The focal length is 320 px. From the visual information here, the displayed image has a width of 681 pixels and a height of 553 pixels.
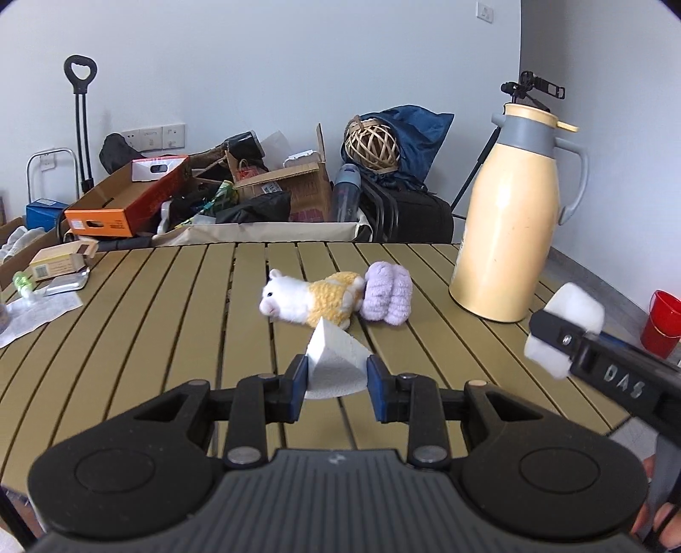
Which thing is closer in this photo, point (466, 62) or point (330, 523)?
point (330, 523)

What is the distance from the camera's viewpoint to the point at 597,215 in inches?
65.70

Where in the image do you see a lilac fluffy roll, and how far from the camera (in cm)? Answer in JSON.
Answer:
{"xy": [388, 293], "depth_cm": 37.3}

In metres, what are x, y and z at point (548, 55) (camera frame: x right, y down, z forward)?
(1.706, -1.861, 1.636)

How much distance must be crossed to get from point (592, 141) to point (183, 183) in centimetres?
250.4

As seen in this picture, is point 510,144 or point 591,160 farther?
point 591,160

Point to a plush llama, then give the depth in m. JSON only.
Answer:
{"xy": [310, 297], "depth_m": 0.377}

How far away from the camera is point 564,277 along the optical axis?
74.86 inches

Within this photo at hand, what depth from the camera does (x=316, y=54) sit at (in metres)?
0.923

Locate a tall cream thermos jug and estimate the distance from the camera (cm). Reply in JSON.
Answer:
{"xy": [513, 220], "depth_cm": 37.3}

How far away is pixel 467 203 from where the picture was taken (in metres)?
1.234

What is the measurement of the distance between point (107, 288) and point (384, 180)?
2.864 feet

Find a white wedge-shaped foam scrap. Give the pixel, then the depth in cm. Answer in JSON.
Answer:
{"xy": [333, 359], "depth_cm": 13.1}

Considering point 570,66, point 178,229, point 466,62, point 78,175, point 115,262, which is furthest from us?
point 570,66

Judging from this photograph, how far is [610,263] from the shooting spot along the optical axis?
1.609 meters

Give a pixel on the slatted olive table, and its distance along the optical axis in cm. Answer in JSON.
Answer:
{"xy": [148, 323], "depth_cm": 37.3}

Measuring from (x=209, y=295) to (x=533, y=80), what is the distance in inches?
48.09

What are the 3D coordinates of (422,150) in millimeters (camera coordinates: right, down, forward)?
(278, -446, 971)

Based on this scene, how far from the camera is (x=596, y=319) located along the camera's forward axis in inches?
5.94

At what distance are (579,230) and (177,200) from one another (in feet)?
8.168

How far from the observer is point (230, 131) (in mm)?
996

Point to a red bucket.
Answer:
(662,323)

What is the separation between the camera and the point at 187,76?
85.5 cm
